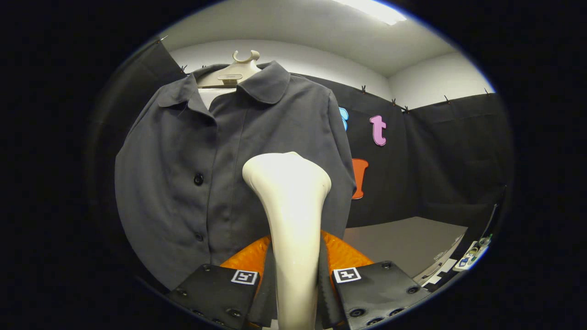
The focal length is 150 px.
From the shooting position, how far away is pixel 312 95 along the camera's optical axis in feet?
0.827

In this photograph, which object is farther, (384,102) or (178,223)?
(384,102)

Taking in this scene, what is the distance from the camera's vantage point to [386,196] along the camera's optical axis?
1.077 meters

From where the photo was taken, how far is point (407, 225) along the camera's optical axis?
451mm

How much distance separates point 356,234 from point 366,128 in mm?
967

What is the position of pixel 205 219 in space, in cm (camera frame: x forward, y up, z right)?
(16.2, -7.4, -12.4)

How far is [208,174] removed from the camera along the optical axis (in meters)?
0.171

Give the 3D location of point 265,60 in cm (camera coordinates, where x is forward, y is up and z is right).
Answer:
(135.2, 160.5, -41.2)

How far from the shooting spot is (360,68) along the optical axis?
1.691 meters

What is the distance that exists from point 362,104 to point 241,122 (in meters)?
1.229

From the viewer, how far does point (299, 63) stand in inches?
57.29

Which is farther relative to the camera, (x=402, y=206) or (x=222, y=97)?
(x=402, y=206)

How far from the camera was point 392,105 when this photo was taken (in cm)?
116.5

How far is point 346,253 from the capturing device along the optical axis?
92mm

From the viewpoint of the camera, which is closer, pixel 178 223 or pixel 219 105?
pixel 178 223

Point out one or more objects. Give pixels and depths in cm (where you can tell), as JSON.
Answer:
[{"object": "white garment steamer", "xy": [293, 219], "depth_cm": 11.3}, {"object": "black cloth wall", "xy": [458, 151]}, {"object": "light strip", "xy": [376, 10]}, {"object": "pale hanger", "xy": [236, 71]}]

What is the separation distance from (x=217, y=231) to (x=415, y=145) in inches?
62.06

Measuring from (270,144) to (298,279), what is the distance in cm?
18.5
